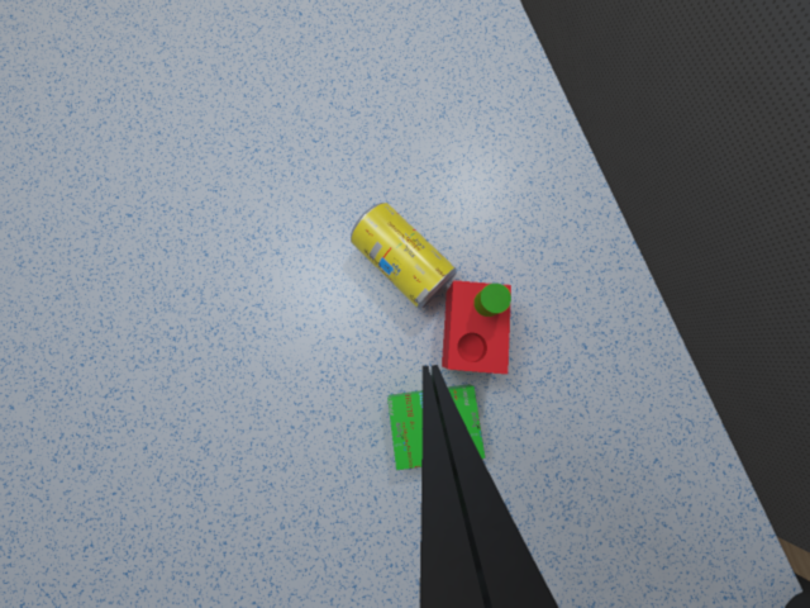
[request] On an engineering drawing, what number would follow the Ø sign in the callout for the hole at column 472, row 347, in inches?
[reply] 1.2
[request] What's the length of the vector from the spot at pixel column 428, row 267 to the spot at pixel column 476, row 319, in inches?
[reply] 3.0
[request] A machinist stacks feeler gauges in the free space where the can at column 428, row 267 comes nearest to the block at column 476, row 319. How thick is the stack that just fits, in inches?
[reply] 0.2
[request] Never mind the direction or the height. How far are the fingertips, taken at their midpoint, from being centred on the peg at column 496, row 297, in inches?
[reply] 3.9
